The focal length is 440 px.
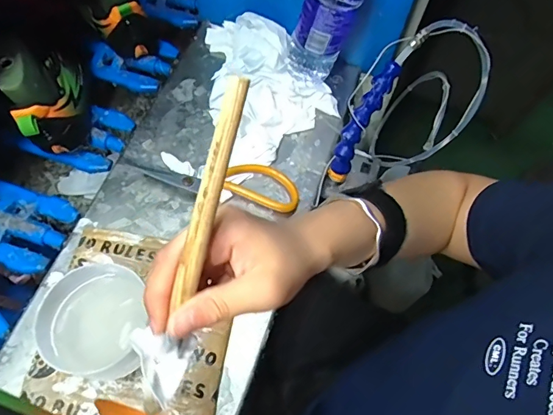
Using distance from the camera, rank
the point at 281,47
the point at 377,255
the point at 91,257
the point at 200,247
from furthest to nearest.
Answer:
the point at 281,47 > the point at 91,257 > the point at 377,255 > the point at 200,247

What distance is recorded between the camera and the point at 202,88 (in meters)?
0.59

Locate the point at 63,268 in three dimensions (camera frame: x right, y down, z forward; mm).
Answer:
(-222, 64, 468)

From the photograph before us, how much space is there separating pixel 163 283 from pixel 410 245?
205mm

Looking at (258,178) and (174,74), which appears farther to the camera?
(174,74)

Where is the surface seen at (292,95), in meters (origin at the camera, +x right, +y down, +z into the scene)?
(0.021, -0.144, 0.566)

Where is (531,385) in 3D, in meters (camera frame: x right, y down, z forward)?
(0.123, 0.086, 0.208)

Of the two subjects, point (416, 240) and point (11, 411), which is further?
point (416, 240)

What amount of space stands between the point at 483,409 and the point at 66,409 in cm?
36.0

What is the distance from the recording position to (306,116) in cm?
57.5

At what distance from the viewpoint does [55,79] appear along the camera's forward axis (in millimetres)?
532

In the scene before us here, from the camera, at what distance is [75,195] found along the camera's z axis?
0.64 meters

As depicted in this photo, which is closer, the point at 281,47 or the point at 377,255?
the point at 377,255

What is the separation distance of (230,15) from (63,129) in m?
0.27

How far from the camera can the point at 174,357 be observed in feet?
0.80

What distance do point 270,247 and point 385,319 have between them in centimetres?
22.9

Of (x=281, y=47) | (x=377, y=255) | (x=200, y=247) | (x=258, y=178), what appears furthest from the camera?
(x=281, y=47)

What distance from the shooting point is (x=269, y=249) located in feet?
0.80

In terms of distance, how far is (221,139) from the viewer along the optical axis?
0.20 metres

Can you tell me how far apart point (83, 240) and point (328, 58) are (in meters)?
0.37

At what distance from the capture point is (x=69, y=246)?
1.589 ft

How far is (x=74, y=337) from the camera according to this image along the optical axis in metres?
0.40

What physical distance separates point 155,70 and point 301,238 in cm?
47.5
